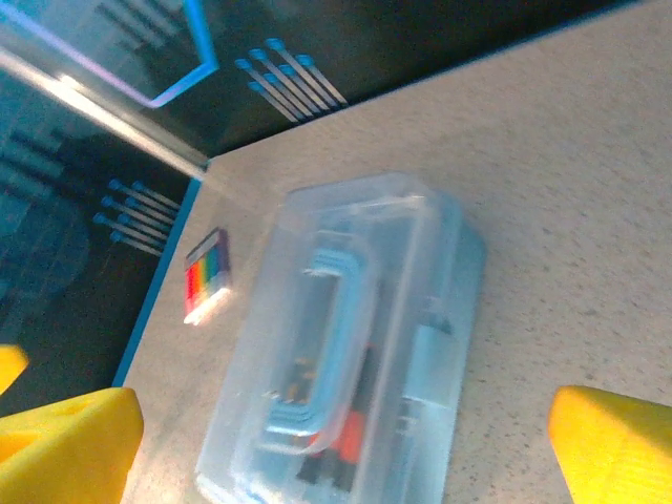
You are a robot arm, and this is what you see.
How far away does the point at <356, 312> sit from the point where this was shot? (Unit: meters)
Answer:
approx. 0.264 meters
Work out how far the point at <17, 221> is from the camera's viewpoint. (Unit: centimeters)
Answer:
approx. 68.1 centimeters
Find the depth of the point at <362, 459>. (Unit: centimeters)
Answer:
approx. 24.7 centimeters
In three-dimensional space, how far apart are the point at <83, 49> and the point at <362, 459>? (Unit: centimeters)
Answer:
approx. 74.4 centimeters
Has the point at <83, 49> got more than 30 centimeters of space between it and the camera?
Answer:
yes
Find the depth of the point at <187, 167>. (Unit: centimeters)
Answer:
approx. 87.8 centimeters
